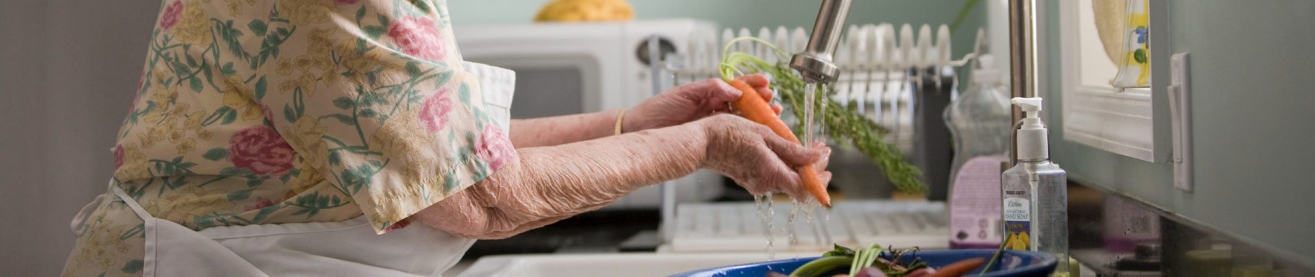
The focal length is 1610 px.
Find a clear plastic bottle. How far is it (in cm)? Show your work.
Position in the image: (978, 158)
Edge pixels: (972, 247), (985, 55)
Size in the image = √((985 − 972)² + (247 − 55)²) = 192 px
Real size ≈ 24.0 cm
Depth = focal length × real size ÷ size in the image = 1610 × 24.0 ÷ 192 = 201.2 cm
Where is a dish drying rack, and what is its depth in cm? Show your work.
Position in the image: (862, 84)
Edge pixels: (648, 63), (956, 95)
Size in the image = √((956 − 648)² + (95 − 63)²) = 310 px
Real size ≈ 41.7 cm
Depth = focal length × real size ÷ size in the image = 1610 × 41.7 ÷ 310 = 216.6 cm
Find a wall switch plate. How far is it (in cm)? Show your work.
Position in the image: (1180, 121)
Edge pixels: (1177, 52), (1183, 189)
Size in the image = √((1183 − 1177)² + (189 − 52)²) = 137 px
Real size ≈ 11.8 cm
Depth = focal length × real size ÷ size in the image = 1610 × 11.8 ÷ 137 = 138.7 cm
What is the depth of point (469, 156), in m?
1.326
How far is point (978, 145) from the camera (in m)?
2.021
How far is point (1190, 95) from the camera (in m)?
1.374
